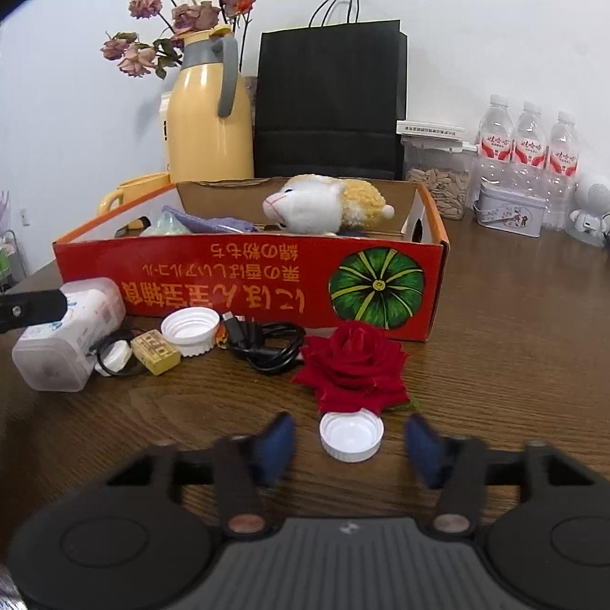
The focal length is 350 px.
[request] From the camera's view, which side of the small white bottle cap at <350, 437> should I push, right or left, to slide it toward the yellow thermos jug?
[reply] right
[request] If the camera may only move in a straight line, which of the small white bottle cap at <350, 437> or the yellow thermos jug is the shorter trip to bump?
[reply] the small white bottle cap
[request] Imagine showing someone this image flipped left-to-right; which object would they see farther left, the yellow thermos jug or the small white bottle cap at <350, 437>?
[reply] the small white bottle cap
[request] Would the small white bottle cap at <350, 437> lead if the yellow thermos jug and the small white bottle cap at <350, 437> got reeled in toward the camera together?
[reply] yes
